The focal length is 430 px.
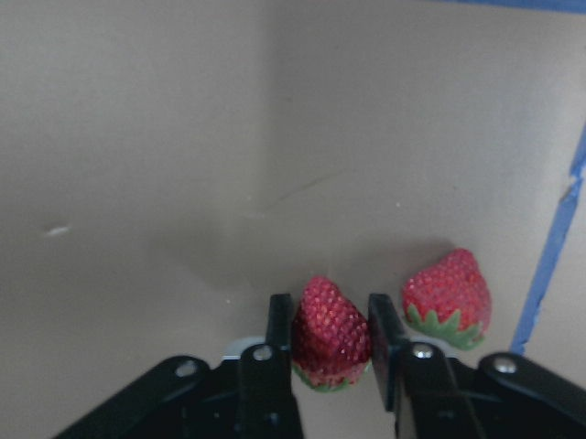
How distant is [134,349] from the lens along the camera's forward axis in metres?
0.155

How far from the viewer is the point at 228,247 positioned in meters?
0.146

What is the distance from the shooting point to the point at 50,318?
0.464ft

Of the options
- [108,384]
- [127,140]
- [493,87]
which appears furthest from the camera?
[493,87]

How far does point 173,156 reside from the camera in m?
0.129

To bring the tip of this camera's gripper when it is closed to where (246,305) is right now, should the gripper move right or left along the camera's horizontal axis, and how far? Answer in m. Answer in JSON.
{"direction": "left", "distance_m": 0.031}

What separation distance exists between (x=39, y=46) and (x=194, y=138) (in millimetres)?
45

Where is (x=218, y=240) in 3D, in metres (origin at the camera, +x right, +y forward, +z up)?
(-0.028, 0.144, -0.008)

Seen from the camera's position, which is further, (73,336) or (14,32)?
(73,336)

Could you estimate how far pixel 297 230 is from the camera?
150 millimetres

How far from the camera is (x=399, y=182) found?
152 mm

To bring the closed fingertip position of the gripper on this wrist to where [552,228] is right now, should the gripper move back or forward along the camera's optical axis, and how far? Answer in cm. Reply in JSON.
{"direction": "forward", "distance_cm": 2.0}

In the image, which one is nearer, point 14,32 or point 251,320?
point 14,32

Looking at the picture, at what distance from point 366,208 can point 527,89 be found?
0.069 m

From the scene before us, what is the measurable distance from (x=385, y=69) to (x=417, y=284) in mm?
77

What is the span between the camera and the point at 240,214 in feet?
0.466

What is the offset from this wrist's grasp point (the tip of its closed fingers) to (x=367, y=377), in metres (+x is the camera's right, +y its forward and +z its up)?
(0.018, 0.031, -0.032)

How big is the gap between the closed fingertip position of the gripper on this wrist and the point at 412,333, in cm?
3.1

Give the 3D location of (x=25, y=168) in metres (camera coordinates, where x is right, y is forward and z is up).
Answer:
(-0.078, 0.120, 0.014)

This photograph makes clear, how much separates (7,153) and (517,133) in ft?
0.539

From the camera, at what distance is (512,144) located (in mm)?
157

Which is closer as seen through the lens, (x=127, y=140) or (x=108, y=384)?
(x=108, y=384)

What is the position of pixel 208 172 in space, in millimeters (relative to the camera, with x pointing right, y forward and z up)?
(-29, 133, 14)

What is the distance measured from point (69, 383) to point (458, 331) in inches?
5.51

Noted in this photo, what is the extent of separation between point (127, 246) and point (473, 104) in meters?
0.124

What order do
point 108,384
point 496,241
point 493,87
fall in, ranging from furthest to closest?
point 496,241 → point 493,87 → point 108,384

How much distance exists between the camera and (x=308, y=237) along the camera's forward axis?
152mm
